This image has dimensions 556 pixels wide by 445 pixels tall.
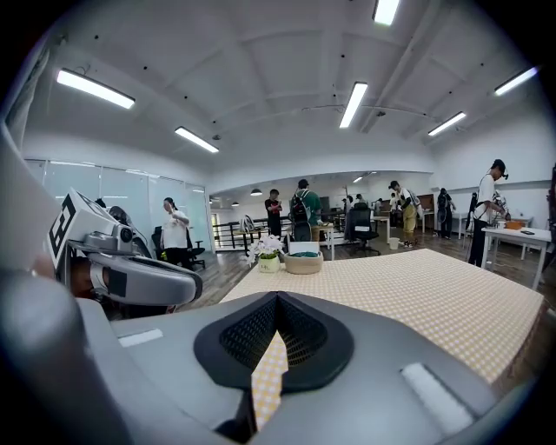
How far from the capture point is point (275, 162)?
144.69 inches

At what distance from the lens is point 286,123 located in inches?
124.00

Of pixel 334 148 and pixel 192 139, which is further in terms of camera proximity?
pixel 334 148

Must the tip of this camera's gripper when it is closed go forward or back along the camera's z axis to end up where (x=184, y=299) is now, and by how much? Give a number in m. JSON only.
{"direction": "back", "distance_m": 0.023}

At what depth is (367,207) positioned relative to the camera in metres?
2.693

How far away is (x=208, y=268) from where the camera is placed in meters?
2.841

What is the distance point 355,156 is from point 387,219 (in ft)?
6.711

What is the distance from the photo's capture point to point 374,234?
2.328 meters

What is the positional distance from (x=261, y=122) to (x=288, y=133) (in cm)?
89.5

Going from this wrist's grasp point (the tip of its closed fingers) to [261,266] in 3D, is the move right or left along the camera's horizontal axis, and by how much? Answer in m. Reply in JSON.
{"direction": "left", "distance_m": 0.086}

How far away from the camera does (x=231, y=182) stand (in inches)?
156.95

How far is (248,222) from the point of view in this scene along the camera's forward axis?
3001 mm

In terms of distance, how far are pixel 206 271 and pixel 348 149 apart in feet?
16.374

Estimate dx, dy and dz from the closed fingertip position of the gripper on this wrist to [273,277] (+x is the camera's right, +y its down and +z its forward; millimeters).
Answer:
(-16, 211, 527)

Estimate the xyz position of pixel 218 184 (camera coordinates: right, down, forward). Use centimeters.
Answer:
(-198.2, -135.9, 407.4)

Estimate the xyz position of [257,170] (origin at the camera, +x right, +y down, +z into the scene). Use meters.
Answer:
(-0.612, -1.657, 3.793)

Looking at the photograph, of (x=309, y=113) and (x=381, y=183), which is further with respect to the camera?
(x=381, y=183)

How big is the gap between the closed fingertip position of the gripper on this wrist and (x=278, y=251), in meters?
0.659

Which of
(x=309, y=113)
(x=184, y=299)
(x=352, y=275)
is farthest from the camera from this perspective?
(x=309, y=113)

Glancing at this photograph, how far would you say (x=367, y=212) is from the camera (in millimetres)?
2682

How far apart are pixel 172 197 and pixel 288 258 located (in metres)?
3.582

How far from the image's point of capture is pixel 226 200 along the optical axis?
5.186 m

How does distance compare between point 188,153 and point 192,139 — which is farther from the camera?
point 188,153

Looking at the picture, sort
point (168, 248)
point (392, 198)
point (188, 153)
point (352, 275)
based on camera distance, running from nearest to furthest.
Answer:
point (352, 275) < point (168, 248) < point (188, 153) < point (392, 198)

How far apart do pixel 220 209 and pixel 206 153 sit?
7.436 feet

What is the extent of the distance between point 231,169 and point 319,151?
2.769 meters

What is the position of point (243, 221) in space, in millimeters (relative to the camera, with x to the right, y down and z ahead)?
(-794, -94, 3001)
